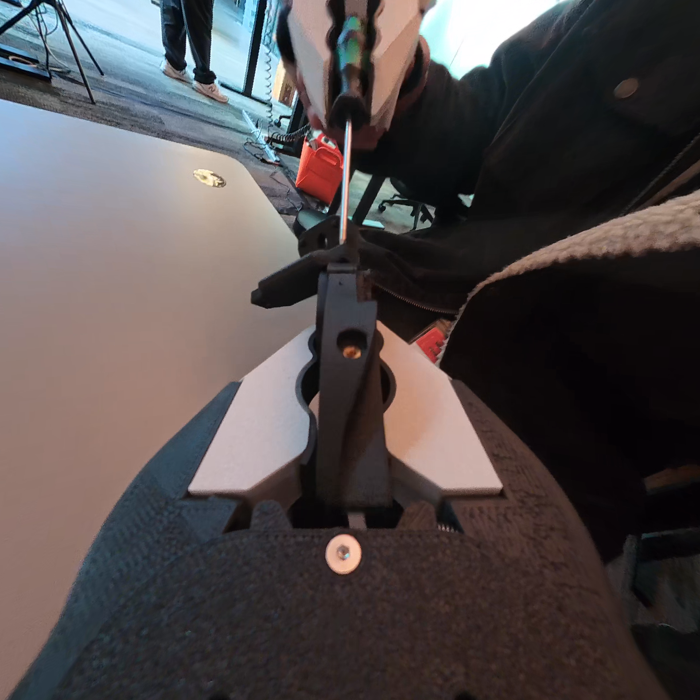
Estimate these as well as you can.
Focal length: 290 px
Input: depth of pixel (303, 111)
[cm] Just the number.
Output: 245.2
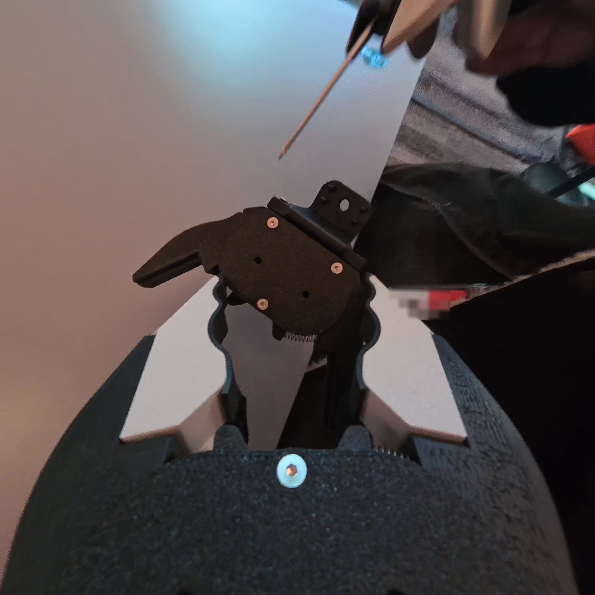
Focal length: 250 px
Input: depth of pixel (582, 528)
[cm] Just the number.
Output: 12.8
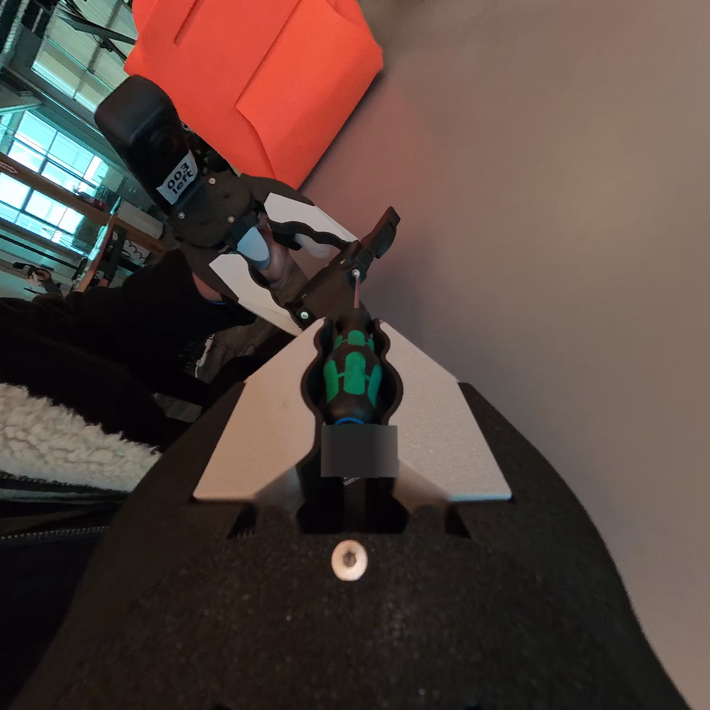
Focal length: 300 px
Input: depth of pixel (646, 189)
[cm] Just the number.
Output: 20.0
